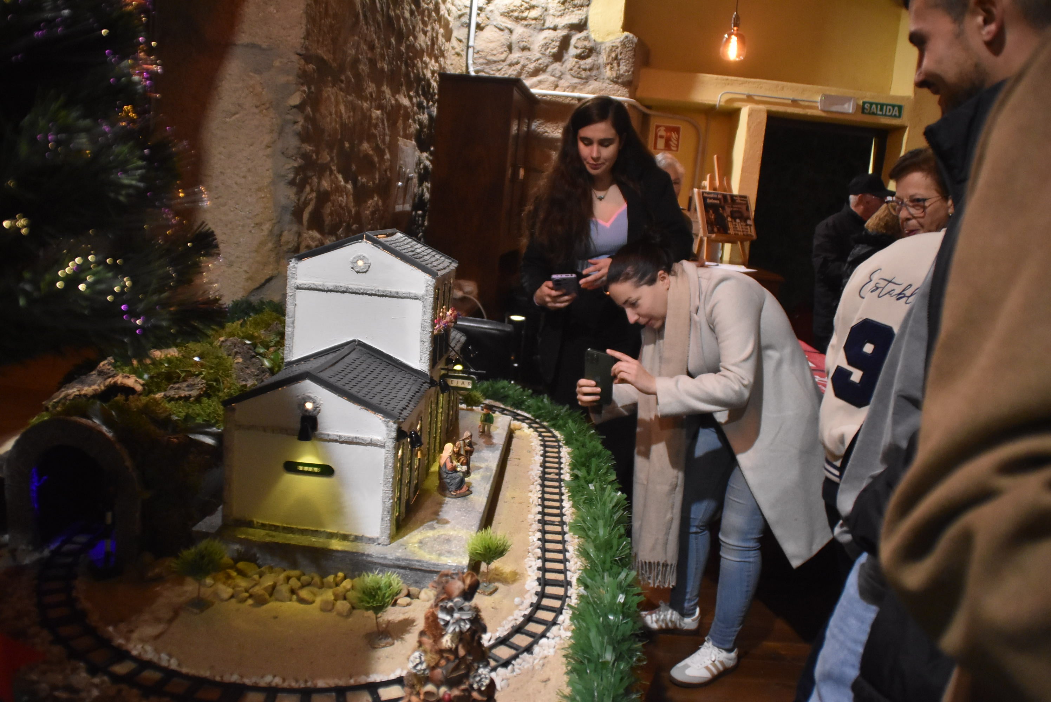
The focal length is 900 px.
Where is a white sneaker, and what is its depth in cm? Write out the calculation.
Position in the image: (703, 665)
Opposite edges: (672, 680), (736, 650)
Apparent size = sqrt((736 - 672)^2 + (680 - 650)^2) = 71 px
Physical size: about 20.8 cm
Depth = focal length * physical size / apparent size = 900 * 20.8 / 71 = 263.7 cm
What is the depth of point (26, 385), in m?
2.286
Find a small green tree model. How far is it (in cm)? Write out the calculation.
Position in the image: (377, 598)
Opposite edges: (375, 572), (379, 646)
Apparent size = sqrt((379 - 375)^2 + (646 - 572)^2) = 74 px
Physical size: about 15.0 cm
Depth = focal length * physical size / apparent size = 900 * 15.0 / 74 = 182.4 cm
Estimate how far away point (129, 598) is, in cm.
185.4
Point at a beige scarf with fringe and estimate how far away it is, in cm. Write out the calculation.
Position in the image: (663, 440)
Opposite edges: (651, 582), (682, 261)
Apparent size = sqrt((682 - 651)^2 + (582 - 261)^2) = 322 px
Physical size: about 95.9 cm
Depth = focal length * physical size / apparent size = 900 * 95.9 / 322 = 268.0 cm
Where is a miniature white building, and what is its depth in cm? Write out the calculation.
Position in the image: (347, 394)
Opposite edges: (296, 531), (404, 234)
Apparent size = sqrt((404 - 296)^2 + (531 - 234)^2) = 316 px
Physical size: about 70.4 cm
Depth = focal length * physical size / apparent size = 900 * 70.4 / 316 = 200.5 cm
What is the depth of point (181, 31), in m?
2.785
